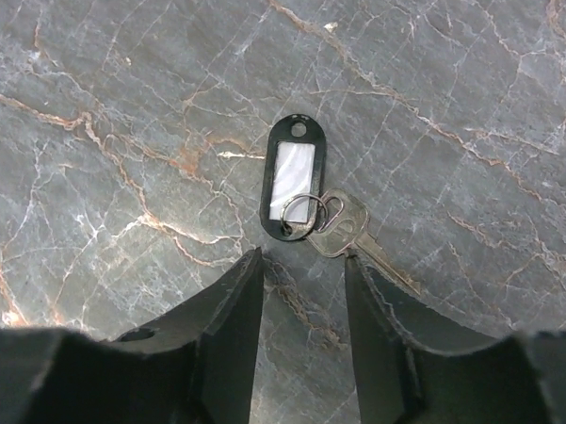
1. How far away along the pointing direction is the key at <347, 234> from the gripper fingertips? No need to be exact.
0.01 metres
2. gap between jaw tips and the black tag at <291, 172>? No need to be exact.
0.03 metres
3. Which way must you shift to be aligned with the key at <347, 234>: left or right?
right
